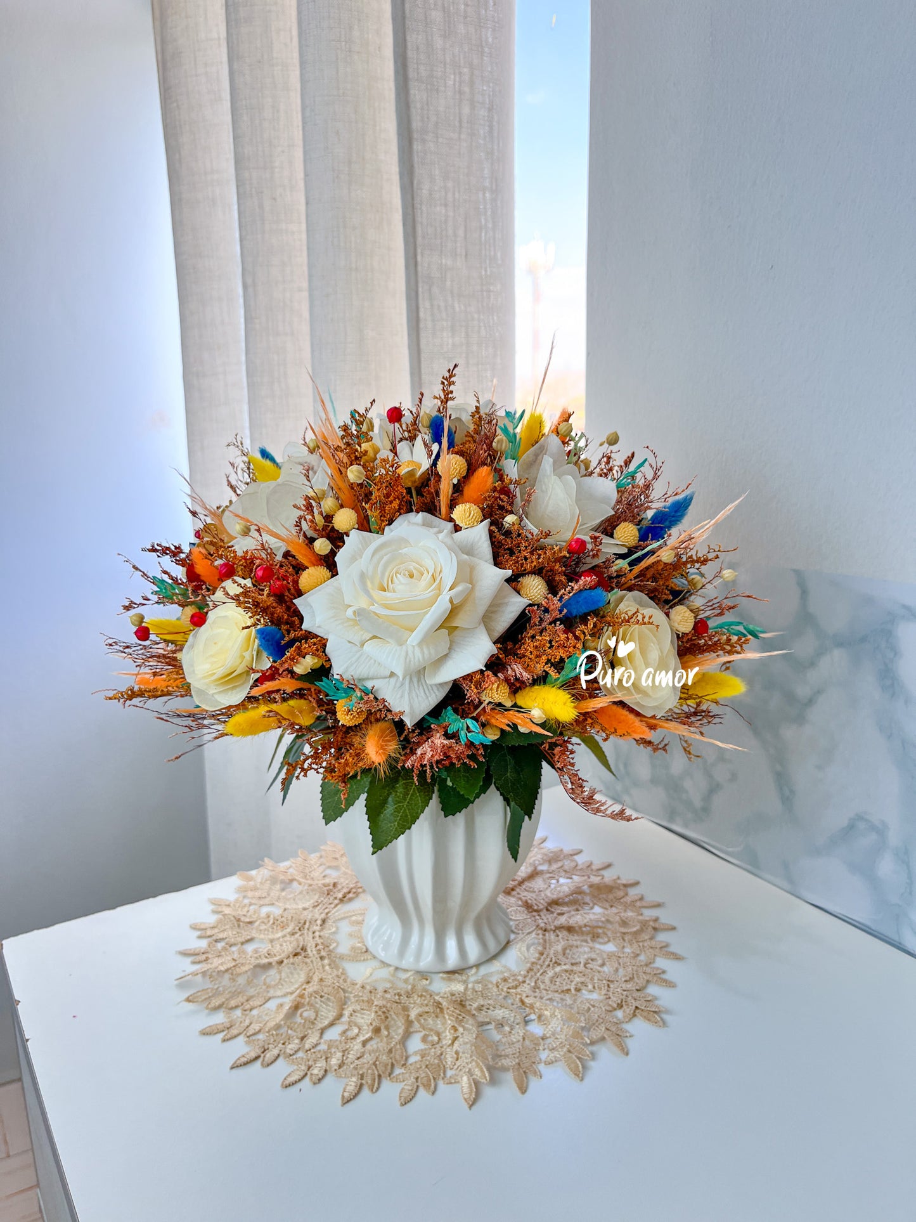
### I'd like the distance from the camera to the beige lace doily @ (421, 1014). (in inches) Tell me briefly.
About 27 in.

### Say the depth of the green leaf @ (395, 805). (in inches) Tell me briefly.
Around 25 in.

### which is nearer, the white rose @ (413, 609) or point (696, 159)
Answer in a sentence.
The white rose @ (413, 609) is closest.

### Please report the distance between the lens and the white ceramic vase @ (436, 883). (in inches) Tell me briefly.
Maybe 27 in.

